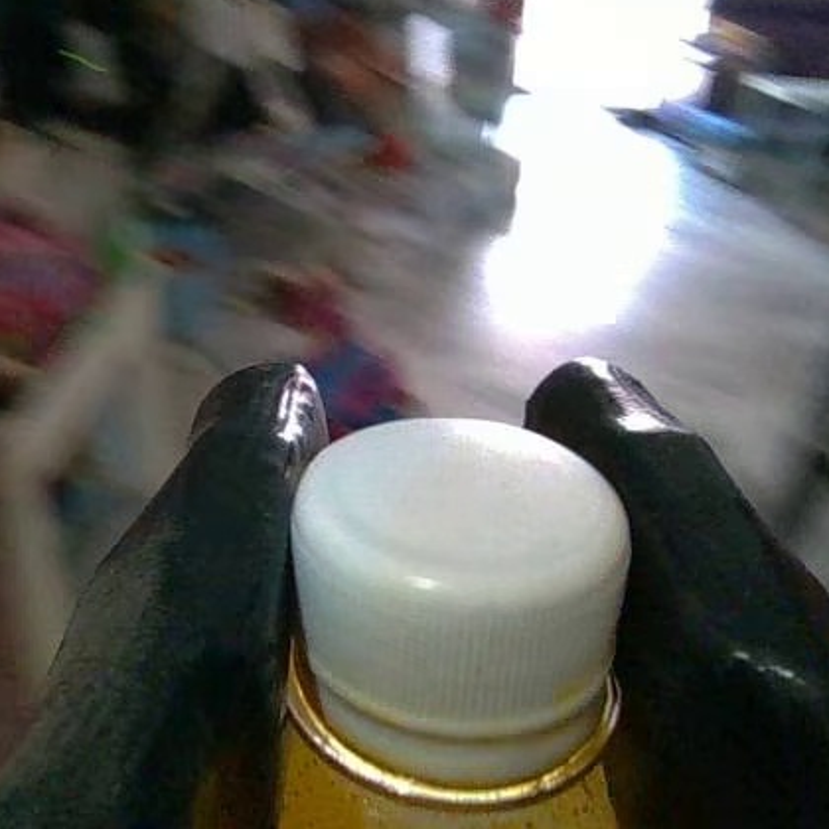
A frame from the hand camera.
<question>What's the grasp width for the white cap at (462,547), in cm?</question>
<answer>Best guess: 2.5 cm.</answer>
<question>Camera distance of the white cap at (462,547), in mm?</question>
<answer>Approximately 60 mm.</answer>
